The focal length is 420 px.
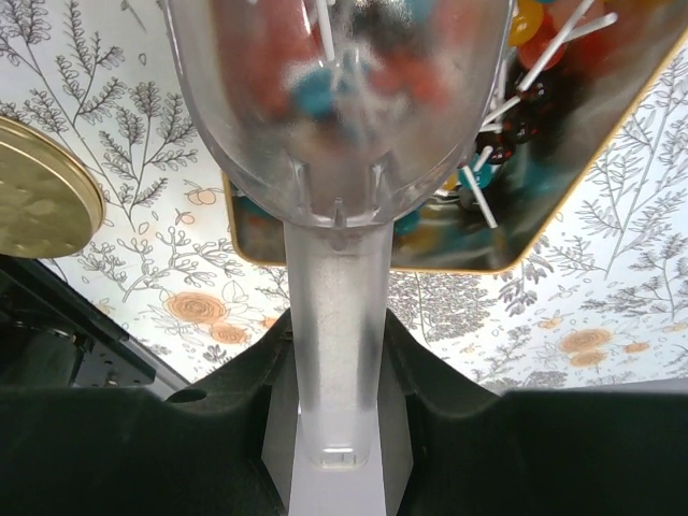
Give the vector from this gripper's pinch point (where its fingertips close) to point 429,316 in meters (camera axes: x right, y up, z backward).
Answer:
(0.062, -0.019, -0.154)

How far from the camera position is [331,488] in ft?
1.506

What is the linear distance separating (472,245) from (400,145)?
4.09 inches

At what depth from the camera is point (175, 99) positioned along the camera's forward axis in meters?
0.163

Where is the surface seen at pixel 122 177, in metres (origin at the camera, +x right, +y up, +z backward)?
(-0.103, 0.039, -0.193)

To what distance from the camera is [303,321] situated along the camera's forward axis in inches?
4.38

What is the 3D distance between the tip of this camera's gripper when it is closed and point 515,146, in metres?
0.095

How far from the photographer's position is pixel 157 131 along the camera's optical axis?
174 mm

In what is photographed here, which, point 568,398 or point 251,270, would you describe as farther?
point 251,270

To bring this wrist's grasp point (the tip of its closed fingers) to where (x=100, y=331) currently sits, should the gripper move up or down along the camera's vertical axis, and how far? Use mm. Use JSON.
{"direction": "down", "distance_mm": 31}

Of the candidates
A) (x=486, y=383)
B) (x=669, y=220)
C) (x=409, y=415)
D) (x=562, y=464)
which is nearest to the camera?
(x=562, y=464)

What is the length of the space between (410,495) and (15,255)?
0.777ft

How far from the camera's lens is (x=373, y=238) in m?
0.098

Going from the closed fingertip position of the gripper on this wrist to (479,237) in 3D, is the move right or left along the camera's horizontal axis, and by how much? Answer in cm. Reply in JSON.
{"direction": "right", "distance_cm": 5.9}

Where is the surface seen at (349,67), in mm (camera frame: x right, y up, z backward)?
(1, 36, -78)

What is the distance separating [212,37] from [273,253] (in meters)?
0.097

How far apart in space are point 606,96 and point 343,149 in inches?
3.69

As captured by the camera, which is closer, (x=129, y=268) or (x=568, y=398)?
(x=568, y=398)

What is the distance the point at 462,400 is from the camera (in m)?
0.071

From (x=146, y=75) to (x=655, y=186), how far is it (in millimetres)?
236

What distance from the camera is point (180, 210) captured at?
8.31 inches

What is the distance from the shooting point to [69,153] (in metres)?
0.181

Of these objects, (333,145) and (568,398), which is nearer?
(568,398)

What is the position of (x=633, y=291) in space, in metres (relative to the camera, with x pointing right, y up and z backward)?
(0.197, -0.020, -0.285)

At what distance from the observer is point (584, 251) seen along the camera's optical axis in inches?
9.74

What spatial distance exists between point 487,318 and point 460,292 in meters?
0.045

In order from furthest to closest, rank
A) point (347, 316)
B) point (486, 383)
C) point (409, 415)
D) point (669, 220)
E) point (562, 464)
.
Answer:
point (486, 383), point (669, 220), point (347, 316), point (409, 415), point (562, 464)
